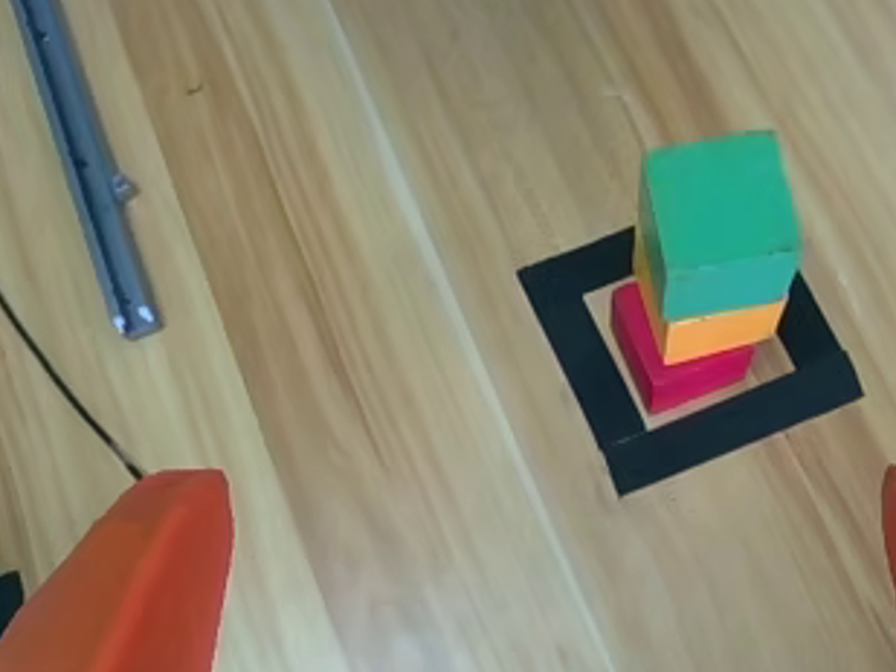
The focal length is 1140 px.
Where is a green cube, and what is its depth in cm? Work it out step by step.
Location: (723, 238)
Endpoints: (704, 144), (734, 309)
Size in pixels = sqrt((734 - 704)^2 + (309 - 144)^2) = 168 px
Actual size ≈ 5.2 cm
Depth = focal length * actual size / size in pixels = 1140 * 5.2 / 168 = 35.3 cm
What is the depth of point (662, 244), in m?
0.33
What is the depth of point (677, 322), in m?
0.36
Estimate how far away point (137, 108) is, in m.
0.49
